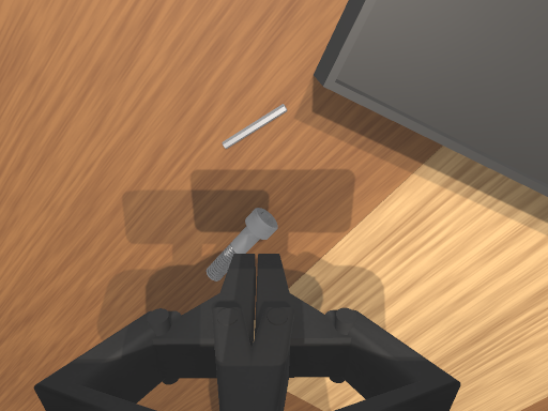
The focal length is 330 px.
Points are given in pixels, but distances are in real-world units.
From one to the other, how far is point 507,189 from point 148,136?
0.593ft

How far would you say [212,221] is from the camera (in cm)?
18.0

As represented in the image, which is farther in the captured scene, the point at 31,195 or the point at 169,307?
the point at 169,307

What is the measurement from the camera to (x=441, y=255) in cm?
18.8

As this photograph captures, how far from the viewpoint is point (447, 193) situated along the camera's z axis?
0.17 meters

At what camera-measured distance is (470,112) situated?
0.15 metres

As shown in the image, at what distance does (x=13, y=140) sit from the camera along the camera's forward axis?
16.1cm

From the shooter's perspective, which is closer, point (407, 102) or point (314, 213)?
point (407, 102)

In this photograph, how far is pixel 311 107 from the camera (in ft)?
0.50

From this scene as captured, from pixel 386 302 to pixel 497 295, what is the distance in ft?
0.21

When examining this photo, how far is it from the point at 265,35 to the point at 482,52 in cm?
9.0

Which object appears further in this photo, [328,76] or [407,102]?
[407,102]

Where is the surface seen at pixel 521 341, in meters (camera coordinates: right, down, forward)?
(0.162, 0.089, 0.219)

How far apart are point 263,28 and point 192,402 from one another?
10.13 inches

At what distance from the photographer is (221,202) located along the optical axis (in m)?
0.17

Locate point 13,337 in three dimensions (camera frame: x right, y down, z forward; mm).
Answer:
(-174, 88, 223)

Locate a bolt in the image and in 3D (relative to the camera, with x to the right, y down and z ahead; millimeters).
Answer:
(244, 241), at (-15, 18, 171)

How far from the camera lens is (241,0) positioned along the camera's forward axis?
134mm
